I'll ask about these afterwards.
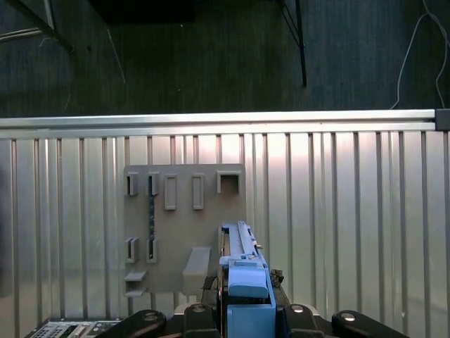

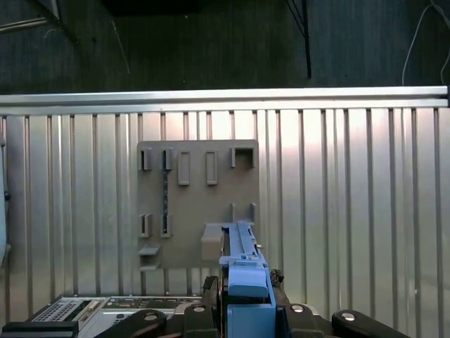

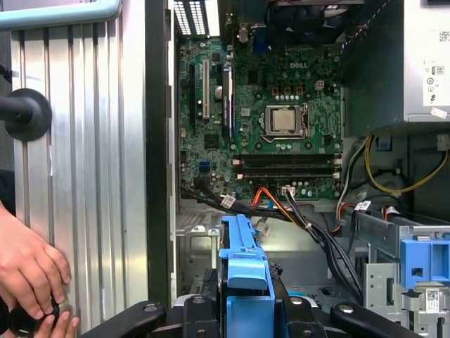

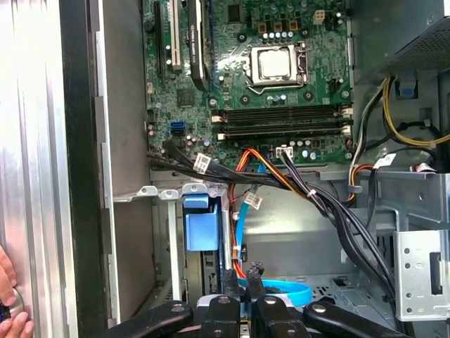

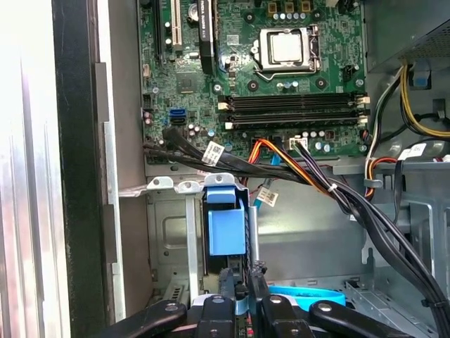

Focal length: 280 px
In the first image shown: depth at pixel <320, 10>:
4 feet.
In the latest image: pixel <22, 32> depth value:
1 foot.
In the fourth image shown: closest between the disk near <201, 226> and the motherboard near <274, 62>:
The disk.
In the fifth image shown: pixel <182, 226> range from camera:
1 foot.
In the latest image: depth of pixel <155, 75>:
1 foot.
